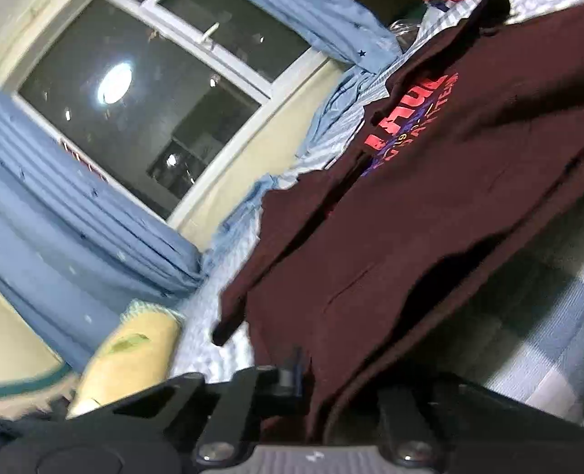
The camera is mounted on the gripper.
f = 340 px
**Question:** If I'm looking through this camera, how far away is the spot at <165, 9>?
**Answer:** 1.48 meters

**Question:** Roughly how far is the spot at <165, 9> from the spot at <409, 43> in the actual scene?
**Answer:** 1.31 meters

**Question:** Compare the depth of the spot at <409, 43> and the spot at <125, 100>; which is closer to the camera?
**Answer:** the spot at <409, 43>

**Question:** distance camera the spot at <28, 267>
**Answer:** 1.35 meters

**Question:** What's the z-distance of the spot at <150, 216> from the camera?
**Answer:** 1.43 meters

